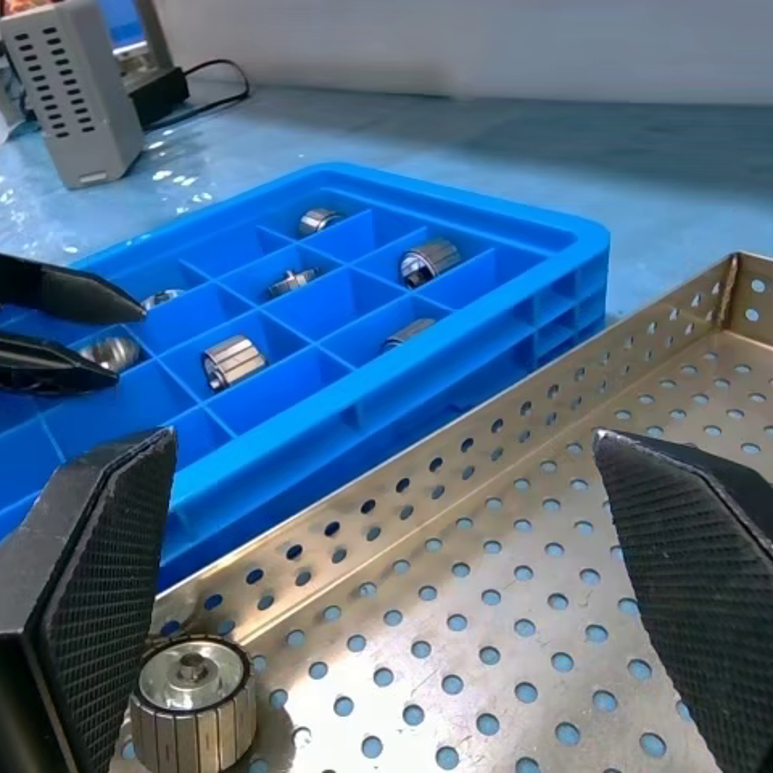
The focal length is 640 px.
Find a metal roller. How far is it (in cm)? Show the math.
Pixel: (232, 361)
Opposite edges: (206, 373), (257, 348)
Span in pixels = √((257 - 206)² + (373 - 348)²) = 57 px
True span ≈ 2.5 cm
Distance = focal length × true span / span in pixels = 640 × 2.5 / 57 = 28.1 cm
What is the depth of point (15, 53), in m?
0.640
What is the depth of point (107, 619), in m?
0.071
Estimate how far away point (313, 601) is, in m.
0.215
